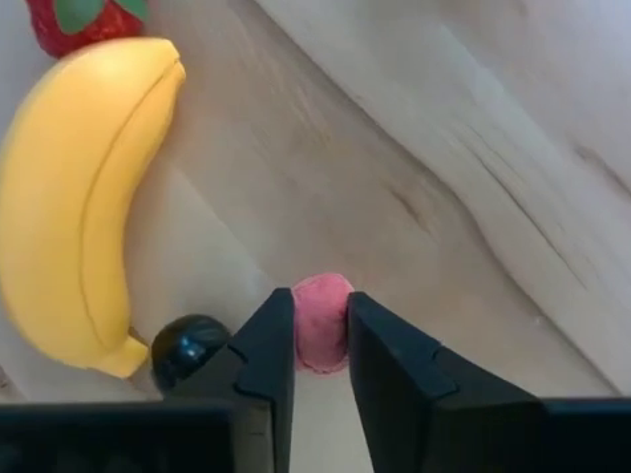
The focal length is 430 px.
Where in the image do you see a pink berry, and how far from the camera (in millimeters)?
(320, 323), 104 millimeters

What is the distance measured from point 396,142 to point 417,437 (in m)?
0.086

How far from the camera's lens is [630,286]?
12.8 centimetres

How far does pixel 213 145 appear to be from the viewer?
13.1 centimetres

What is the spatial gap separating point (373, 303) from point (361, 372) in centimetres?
1.6

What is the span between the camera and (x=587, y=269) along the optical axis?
12.8 cm

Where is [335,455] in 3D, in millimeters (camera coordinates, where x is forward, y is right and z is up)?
(133, 6, -67)

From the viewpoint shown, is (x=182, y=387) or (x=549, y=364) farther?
(x=549, y=364)

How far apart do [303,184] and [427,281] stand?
4.7 cm

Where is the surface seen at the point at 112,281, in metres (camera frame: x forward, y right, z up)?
(0.115, -0.056, -0.012)

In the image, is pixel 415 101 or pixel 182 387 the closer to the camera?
pixel 182 387

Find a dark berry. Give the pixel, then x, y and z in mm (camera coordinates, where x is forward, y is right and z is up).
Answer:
(186, 348), at (115, -35, -30)

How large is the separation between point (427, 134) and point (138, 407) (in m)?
0.114

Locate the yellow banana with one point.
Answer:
[85,197]

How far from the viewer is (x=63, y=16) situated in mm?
107

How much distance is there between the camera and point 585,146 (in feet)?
0.418

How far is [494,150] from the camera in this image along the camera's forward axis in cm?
12.8

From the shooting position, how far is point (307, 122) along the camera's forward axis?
0.426ft

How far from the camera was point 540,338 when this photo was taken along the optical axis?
0.130 meters

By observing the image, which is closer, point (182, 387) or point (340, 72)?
point (182, 387)
